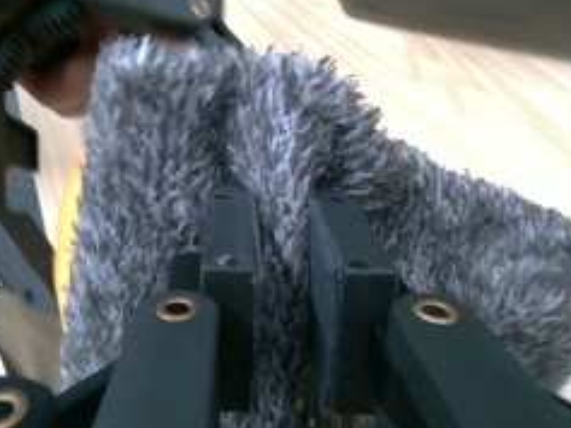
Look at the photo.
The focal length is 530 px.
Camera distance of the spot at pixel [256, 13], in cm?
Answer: 38.8
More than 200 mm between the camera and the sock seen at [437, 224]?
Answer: no
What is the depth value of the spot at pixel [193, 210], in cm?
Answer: 9.7
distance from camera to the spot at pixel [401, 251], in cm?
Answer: 11.5
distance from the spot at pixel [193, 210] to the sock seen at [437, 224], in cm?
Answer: 5.2
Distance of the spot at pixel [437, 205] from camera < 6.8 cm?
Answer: no
